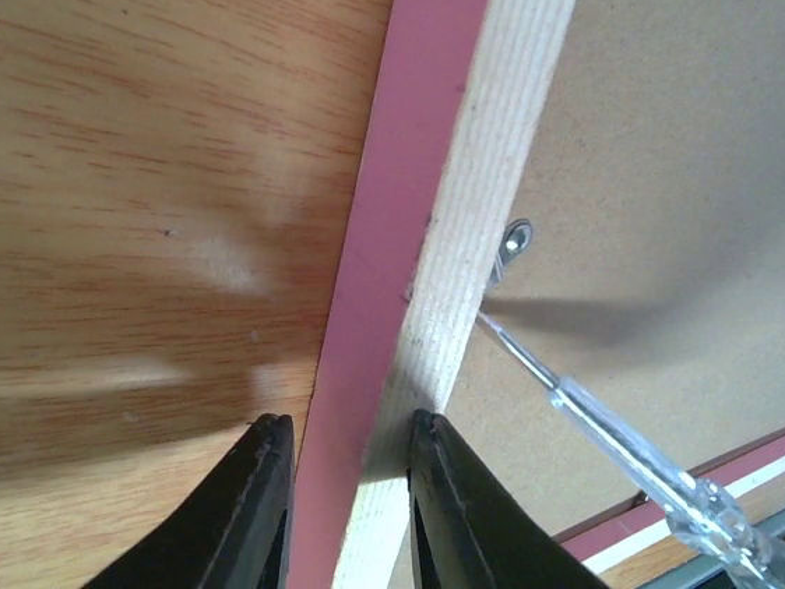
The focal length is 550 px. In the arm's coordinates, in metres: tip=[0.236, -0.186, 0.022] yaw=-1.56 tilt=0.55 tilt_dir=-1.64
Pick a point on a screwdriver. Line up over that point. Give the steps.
Screwdriver: pixel (704, 515)
Going straight down, the gripper lands at: (351, 443)
Gap right in the picture ≈ 0.057 m
Gap up in the picture ≈ -0.018 m
Picture right, in the arm's axes = (cos(yaw), sin(yaw)) = (cos(-1.56), sin(-1.56)) = (0.011, -1.000)
Picture up, in the arm's axes = (-sin(yaw), cos(yaw)) = (1.000, 0.011)
Move = gap right × picture right + gap up × picture up = 0.057 × (0.011, -1.000) + (-0.018) × (1.000, 0.011) = (-0.017, -0.057) m
New position = tip + move = (0.236, -0.186) + (-0.017, -0.057) = (0.219, -0.243) m
Length of the move = √((-0.017)² + (-0.057)²) = 0.059 m
Lined up before the move (within 0.02 m)? 0.059 ≥ 0.02, so no
